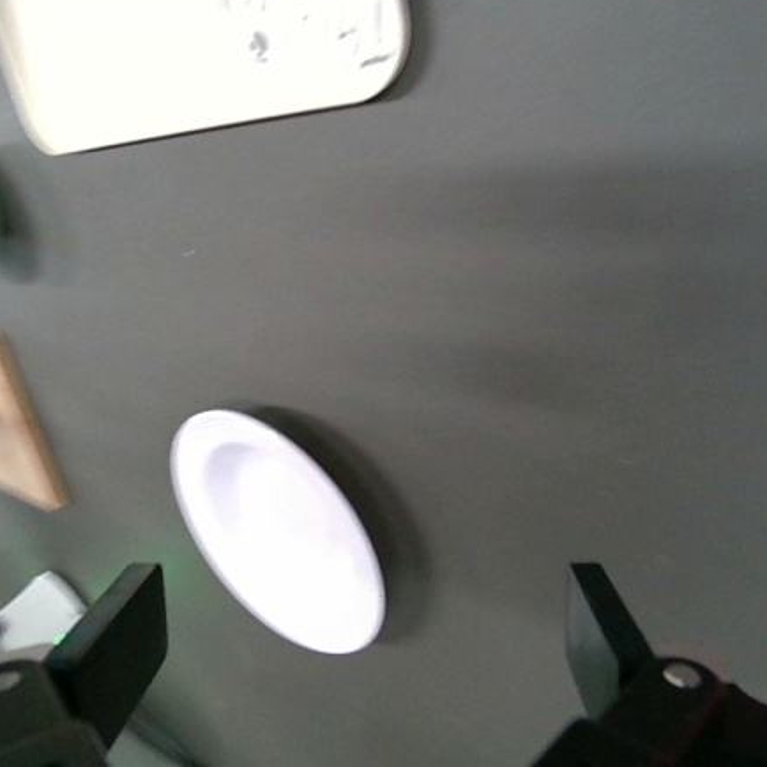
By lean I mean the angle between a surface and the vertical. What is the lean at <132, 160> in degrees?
90
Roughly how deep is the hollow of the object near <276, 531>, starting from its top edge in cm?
2.9
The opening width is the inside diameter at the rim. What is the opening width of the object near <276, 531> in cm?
20.0
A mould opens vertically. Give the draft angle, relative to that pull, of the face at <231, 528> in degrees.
56
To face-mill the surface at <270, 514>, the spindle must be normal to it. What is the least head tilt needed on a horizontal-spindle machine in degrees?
87
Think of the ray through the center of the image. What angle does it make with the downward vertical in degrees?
47
